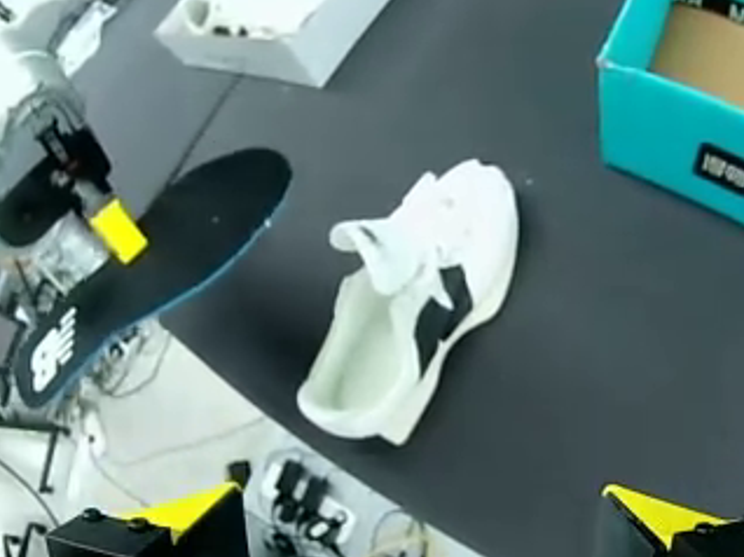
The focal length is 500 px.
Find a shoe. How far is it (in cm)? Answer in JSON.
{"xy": [434, 277], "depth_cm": 41.7}
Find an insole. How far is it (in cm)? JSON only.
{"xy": [211, 214], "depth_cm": 31.5}
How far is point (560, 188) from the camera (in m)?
0.484
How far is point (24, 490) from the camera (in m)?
1.778
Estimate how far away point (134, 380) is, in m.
1.630
